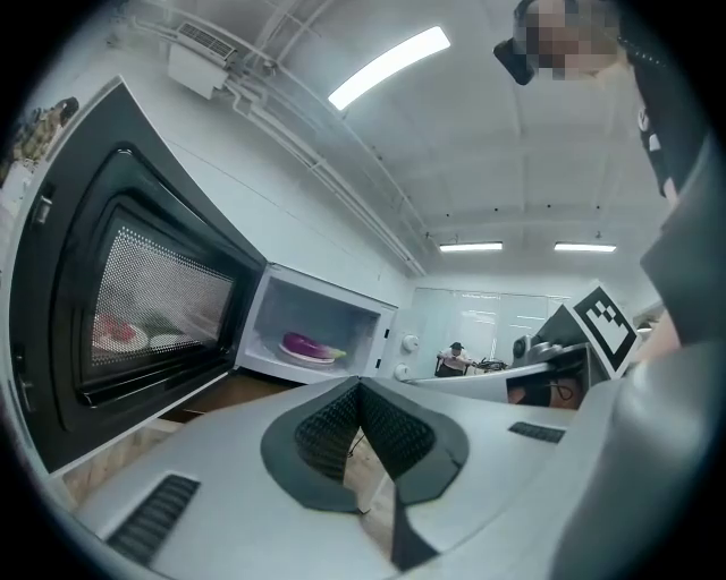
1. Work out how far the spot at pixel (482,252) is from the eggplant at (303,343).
roughly 4.73 m
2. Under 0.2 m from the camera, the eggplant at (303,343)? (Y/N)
N
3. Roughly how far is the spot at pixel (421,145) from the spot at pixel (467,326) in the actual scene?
roughly 3.67 m
